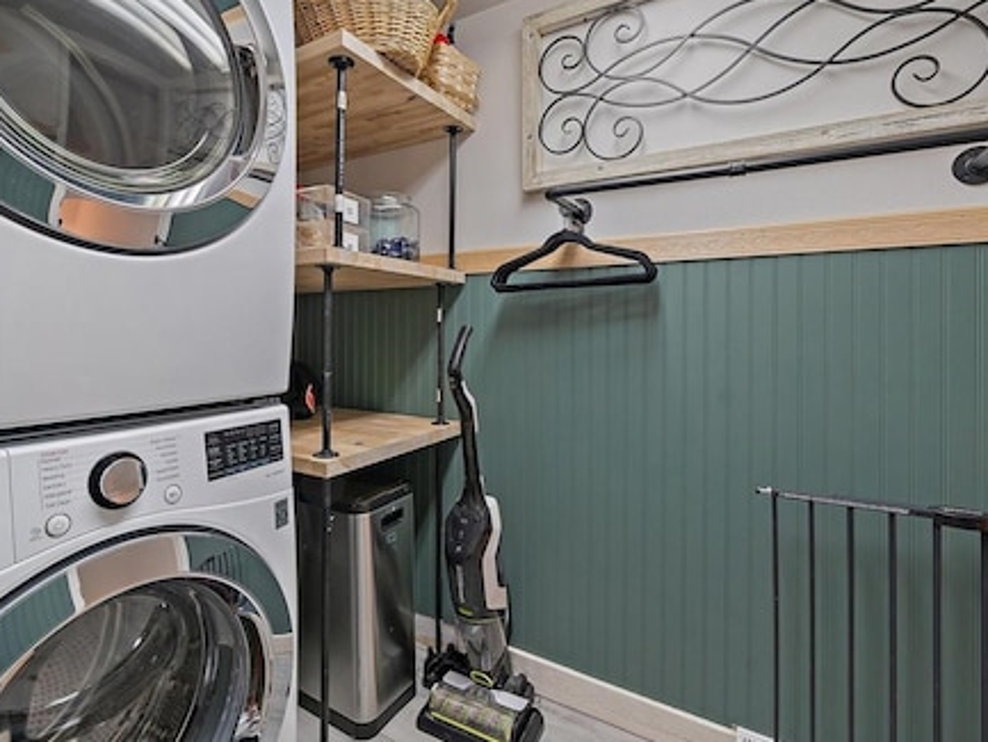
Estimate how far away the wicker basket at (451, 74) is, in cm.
146.3
